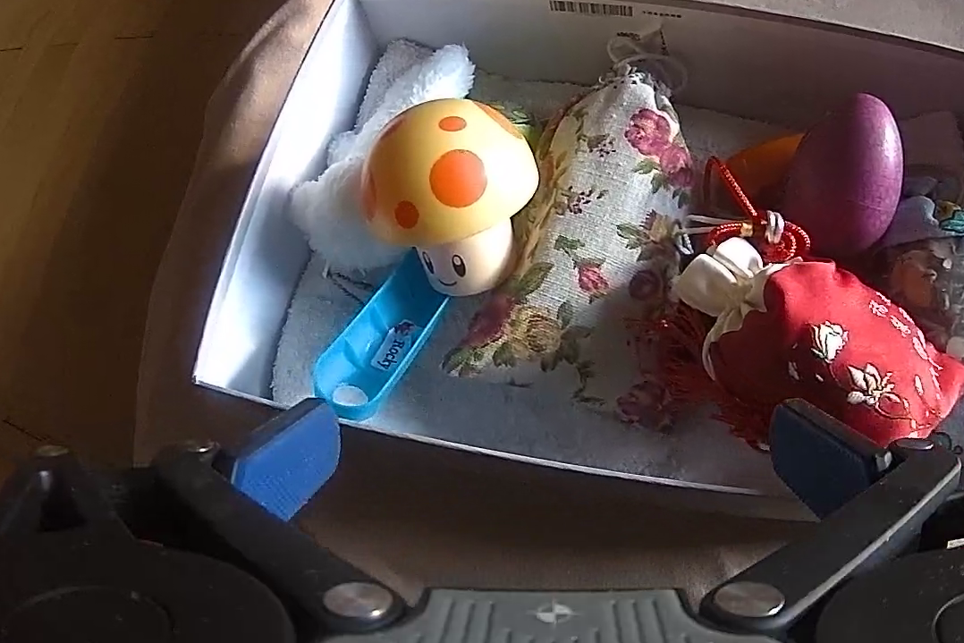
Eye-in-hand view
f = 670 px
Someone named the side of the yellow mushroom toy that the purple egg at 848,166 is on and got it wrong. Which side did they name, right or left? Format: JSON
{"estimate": "left"}

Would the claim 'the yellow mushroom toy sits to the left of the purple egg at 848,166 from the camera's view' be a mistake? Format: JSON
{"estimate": "no"}

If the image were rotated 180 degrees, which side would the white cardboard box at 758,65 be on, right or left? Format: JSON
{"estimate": "left"}

